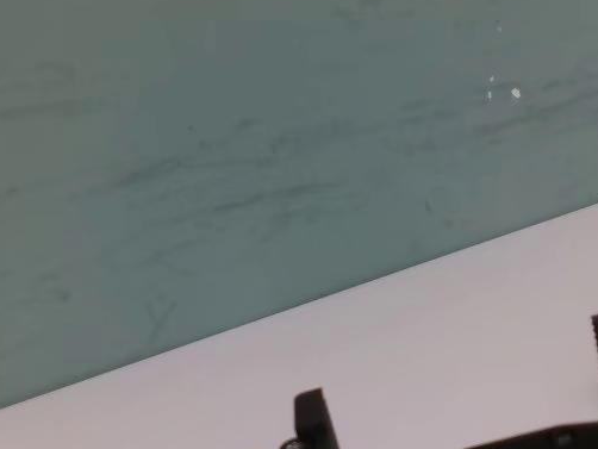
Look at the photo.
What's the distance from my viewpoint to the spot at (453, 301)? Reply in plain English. The z-distance from the camera to the spot at (453, 301) is 55.3 centimetres.
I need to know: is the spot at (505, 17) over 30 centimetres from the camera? Yes.
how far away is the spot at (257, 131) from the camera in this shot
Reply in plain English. The distance from the camera to the spot at (257, 131) is 58.8 centimetres.
